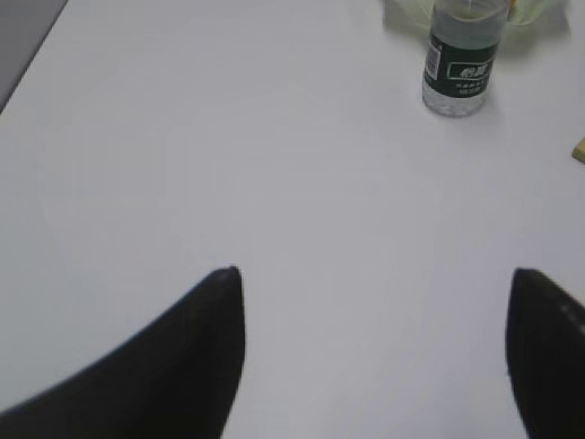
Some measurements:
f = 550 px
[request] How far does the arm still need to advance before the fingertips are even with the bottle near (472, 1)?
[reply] Approx. 33.7 centimetres.
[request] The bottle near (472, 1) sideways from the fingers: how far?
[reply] 8.0 centimetres right to line up with the bottle near (472, 1).
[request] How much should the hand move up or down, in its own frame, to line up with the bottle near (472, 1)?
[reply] Approximately 3.3 centimetres up.
